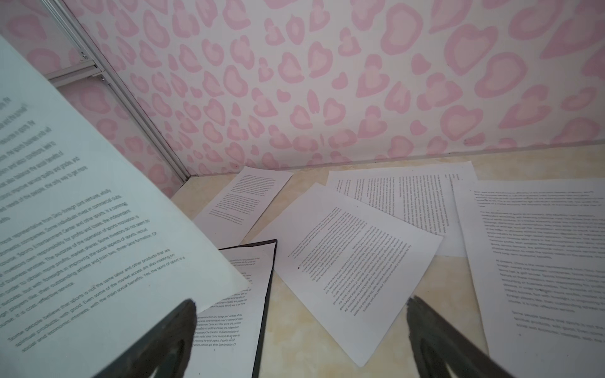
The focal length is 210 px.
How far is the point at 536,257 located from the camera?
0.281m

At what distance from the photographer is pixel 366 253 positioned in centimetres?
35.9

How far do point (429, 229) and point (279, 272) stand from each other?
0.880ft

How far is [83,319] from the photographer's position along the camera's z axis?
0.153 meters

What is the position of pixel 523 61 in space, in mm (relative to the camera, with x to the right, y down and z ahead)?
(380, -204, 362)

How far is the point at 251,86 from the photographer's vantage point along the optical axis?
544 millimetres

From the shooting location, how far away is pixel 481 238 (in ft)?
1.043

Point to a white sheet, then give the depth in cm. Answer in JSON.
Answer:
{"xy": [82, 213], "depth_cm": 15.6}

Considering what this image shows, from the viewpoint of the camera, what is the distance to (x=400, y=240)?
35.5cm

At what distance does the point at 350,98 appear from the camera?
1.599 ft

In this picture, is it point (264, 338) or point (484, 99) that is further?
point (484, 99)

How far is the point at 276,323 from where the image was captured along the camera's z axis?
324 mm

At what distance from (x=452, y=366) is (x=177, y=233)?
0.190 m

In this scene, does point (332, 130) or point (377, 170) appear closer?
point (377, 170)

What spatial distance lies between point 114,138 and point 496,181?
0.991m

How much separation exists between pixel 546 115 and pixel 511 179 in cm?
14.3

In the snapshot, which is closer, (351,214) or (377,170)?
(351,214)

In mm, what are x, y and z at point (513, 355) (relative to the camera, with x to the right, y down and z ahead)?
(225, 165, 224)
